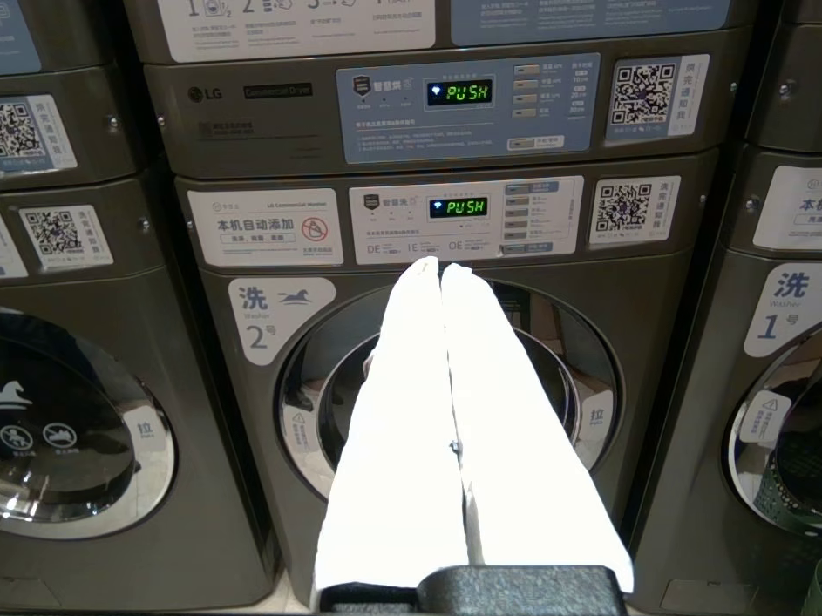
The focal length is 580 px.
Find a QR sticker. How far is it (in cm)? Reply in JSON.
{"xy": [63, 227], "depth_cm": 74.7}
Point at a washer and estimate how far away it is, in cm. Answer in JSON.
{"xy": [28, 410], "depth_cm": 94.6}
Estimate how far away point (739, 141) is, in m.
0.698
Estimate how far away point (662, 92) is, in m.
0.635
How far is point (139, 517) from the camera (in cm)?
107.2
